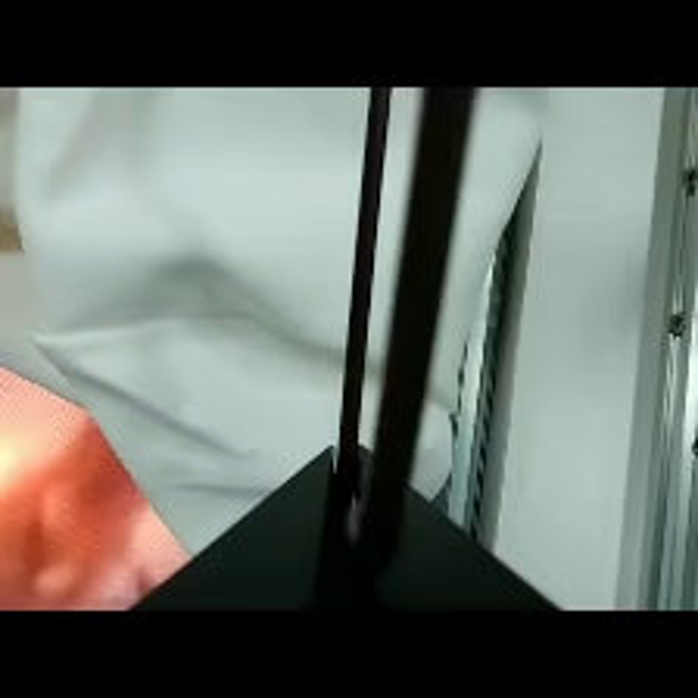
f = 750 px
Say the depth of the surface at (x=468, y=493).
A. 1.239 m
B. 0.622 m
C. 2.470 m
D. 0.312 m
D
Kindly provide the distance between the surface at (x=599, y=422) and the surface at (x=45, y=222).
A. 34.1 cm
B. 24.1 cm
B
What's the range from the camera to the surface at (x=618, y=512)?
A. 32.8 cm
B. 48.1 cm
A
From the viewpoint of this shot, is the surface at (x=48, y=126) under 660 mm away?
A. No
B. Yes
B
